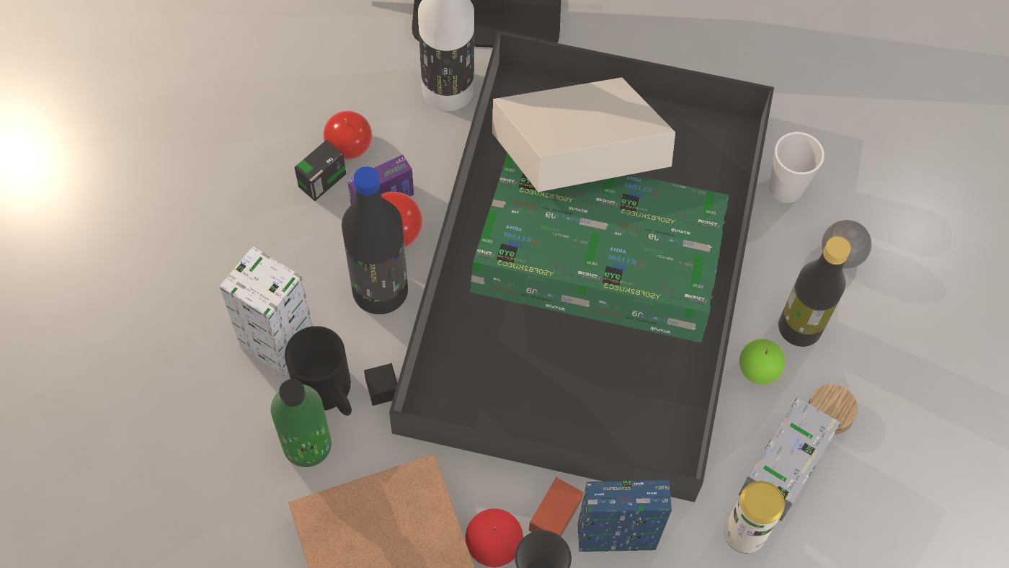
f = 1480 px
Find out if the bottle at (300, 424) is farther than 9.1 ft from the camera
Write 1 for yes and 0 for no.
0

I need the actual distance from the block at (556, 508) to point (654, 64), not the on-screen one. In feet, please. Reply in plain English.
The distance is about 2.2 ft.

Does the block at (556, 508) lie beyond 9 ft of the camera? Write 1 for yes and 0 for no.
0

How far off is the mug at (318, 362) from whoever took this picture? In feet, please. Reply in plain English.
Estimated at 6.5 ft.

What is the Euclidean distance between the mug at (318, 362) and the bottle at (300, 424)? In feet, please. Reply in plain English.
Somewhere around 0.6 ft.

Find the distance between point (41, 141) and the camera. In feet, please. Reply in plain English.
It's roughly 6.9 ft from the lens.

